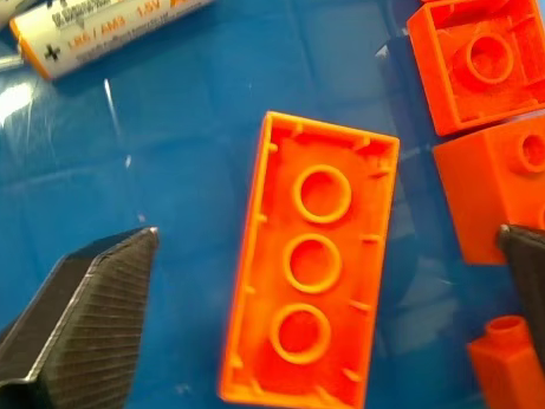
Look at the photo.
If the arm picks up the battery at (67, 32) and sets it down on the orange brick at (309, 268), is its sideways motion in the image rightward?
yes
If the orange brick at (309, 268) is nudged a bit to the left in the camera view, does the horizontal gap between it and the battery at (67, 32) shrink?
yes
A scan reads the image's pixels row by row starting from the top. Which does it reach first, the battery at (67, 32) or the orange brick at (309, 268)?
the battery
